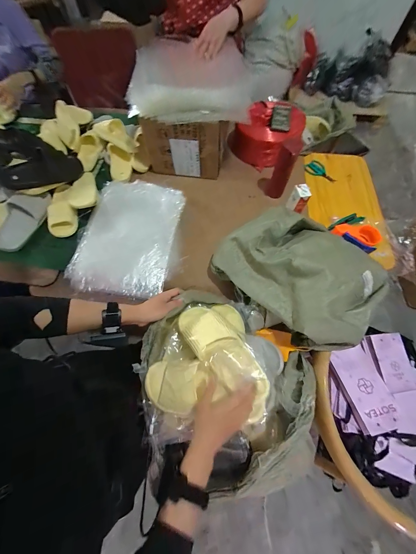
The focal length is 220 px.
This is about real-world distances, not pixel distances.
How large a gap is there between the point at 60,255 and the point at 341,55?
2370mm

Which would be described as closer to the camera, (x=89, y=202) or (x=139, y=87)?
(x=139, y=87)

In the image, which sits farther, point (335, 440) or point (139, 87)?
point (139, 87)

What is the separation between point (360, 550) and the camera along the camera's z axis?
0.900 metres

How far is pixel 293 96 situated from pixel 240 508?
116.18 inches

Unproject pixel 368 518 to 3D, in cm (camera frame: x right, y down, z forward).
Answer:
(67.3, 101.3, 92.8)

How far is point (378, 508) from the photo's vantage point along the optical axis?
0.459 metres

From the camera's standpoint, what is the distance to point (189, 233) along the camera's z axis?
987 millimetres

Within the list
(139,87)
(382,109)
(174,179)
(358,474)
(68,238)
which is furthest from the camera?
(382,109)

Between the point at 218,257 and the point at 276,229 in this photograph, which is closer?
the point at 276,229

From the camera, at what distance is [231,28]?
805 millimetres

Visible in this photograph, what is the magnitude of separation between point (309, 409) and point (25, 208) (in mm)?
1076

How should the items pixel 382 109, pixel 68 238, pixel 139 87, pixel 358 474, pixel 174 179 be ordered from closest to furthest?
pixel 358 474
pixel 139 87
pixel 68 238
pixel 174 179
pixel 382 109

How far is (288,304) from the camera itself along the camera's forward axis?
23.16 inches

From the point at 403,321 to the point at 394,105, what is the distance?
5.572 ft

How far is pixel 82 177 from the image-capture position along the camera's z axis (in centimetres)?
84.8

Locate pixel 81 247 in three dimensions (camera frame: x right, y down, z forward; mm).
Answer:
(-434, -102, 761)

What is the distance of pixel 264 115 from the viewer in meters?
0.871

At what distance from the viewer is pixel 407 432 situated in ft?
2.110

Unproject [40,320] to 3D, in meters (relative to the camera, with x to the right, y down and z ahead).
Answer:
(-0.285, 0.074, 0.377)

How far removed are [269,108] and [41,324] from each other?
105.7 centimetres

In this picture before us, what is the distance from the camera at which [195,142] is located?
2.572ft

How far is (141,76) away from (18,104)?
85.2cm
